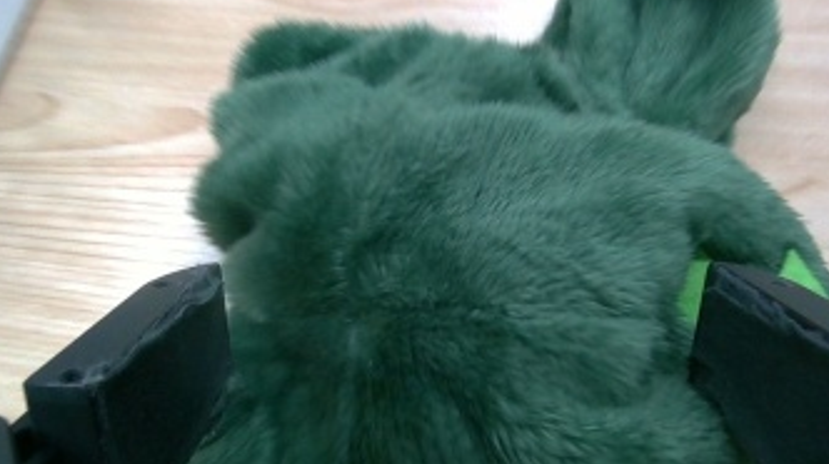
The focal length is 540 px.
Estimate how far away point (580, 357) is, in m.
0.08
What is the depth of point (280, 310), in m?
0.09
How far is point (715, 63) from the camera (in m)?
0.14
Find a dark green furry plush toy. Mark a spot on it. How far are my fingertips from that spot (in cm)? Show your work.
Where the fingertips would meet: pixel (459, 290), depth ≈ 11.2 cm
Dark green furry plush toy: pixel (470, 195), depth ≈ 8.5 cm
Forward = object depth - fingertip depth = 8.5 - 11.2 = -2.7 cm
Right of the fingertips ≈ 0.0 cm
Down from the fingertips ≈ -1.6 cm
Total distance = sqrt(forward^2 + right^2 + down^2) = sqrt((-2.7)^2 + 0.0^2 + (-1.6)^2) = 3.1 cm
